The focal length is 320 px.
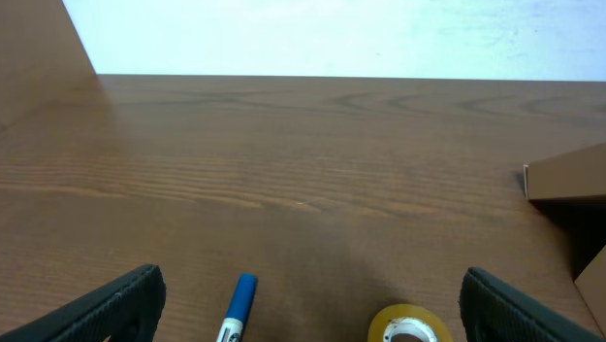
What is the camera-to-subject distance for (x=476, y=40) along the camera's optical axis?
0.503 m

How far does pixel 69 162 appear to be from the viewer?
0.418 metres

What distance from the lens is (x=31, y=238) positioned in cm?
31.7

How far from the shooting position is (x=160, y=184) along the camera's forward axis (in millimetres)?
374

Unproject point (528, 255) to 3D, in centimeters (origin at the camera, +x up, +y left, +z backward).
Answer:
(-7.4, -19.9, -27.1)

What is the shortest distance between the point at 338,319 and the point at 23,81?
2.067 feet

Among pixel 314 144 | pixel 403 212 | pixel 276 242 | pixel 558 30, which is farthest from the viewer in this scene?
pixel 558 30

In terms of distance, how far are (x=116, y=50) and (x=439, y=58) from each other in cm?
61.1

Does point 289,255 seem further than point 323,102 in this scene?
No

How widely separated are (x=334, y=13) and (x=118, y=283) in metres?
0.527

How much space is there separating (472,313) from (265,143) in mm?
363

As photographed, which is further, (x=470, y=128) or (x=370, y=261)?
(x=470, y=128)

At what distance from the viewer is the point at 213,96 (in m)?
0.551

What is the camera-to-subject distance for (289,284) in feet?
0.861

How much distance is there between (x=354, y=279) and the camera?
0.864 ft

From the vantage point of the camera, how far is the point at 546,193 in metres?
0.287

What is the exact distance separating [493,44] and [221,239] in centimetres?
51.2

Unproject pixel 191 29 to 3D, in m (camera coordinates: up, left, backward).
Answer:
(0.257, 0.203, -0.574)

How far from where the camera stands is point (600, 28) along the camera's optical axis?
46.8 cm

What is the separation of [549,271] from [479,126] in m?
0.230

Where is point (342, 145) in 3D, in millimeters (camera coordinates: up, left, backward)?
(34, -53, -416)

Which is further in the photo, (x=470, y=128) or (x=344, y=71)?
(x=344, y=71)

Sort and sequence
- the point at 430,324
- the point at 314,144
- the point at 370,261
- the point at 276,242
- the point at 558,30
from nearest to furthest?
the point at 430,324, the point at 370,261, the point at 276,242, the point at 314,144, the point at 558,30
